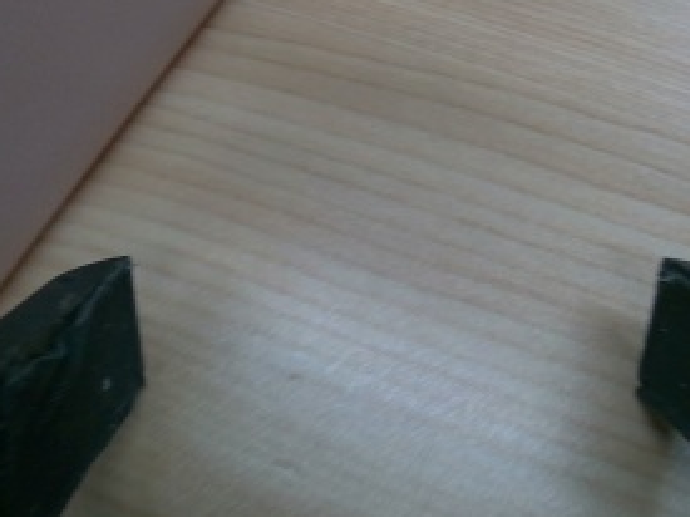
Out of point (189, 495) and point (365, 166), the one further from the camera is point (365, 166).
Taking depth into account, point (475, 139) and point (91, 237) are 84 millimeters apart.
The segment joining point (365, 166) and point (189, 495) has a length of 71 millimeters.
